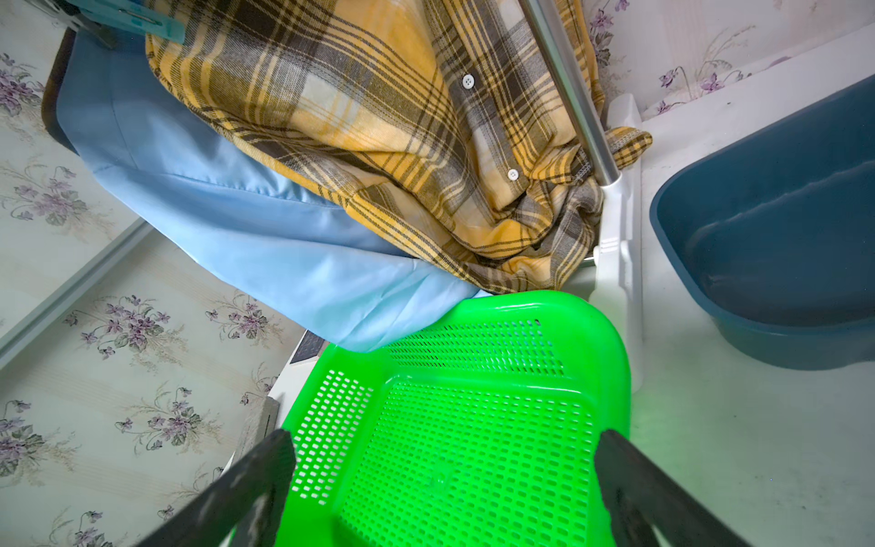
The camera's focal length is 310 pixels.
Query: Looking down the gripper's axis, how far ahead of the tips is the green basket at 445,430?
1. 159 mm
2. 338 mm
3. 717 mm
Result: 1
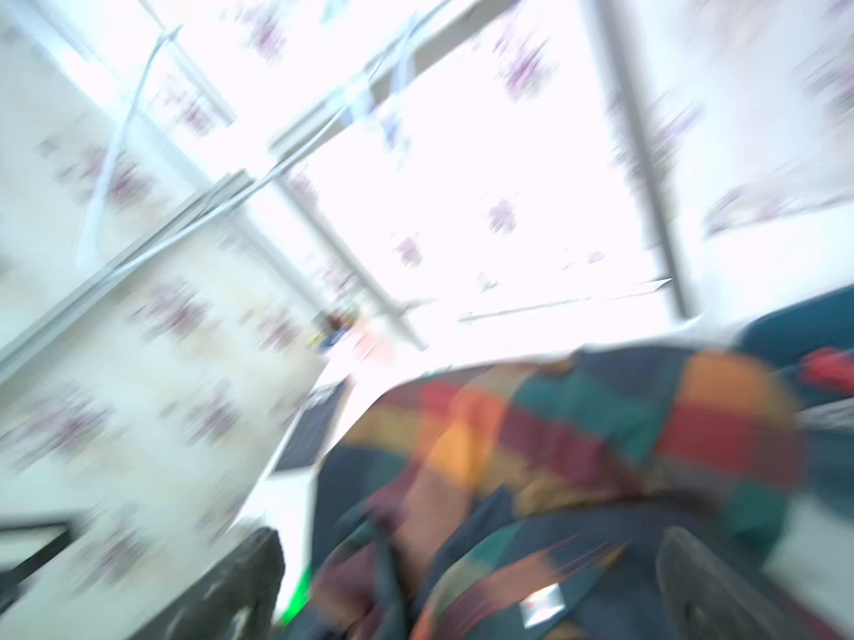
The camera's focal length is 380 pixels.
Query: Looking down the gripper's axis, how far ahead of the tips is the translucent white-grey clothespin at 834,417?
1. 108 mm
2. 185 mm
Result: 2
